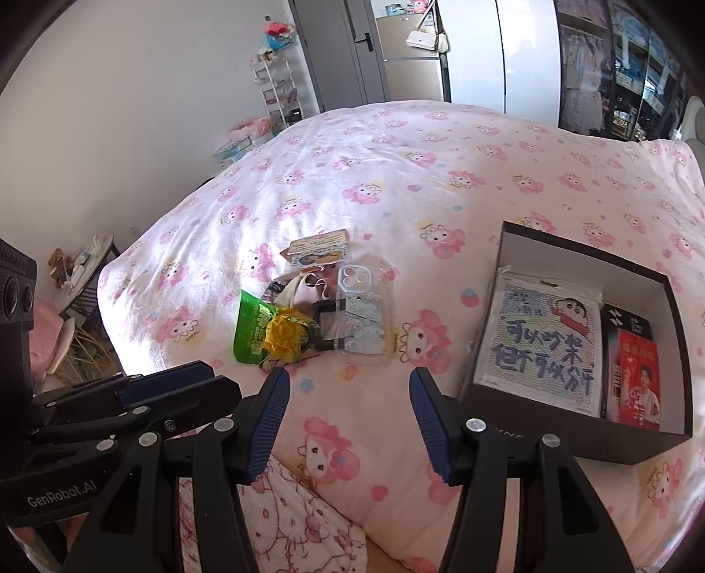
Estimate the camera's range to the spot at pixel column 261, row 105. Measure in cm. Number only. 196.6
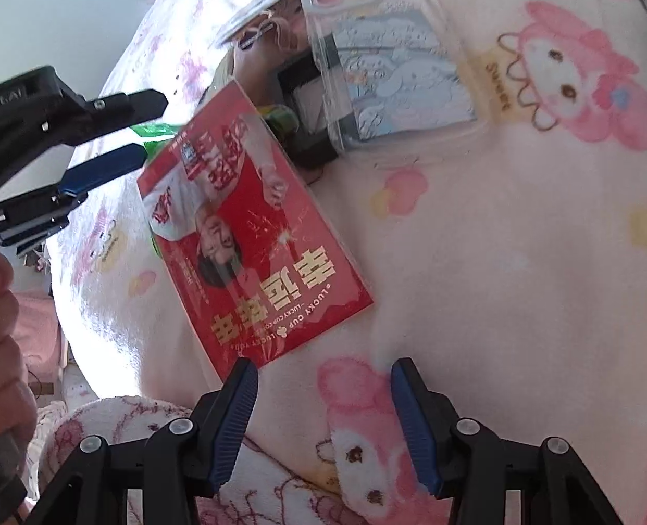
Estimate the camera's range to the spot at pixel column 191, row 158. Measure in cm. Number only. 15.1
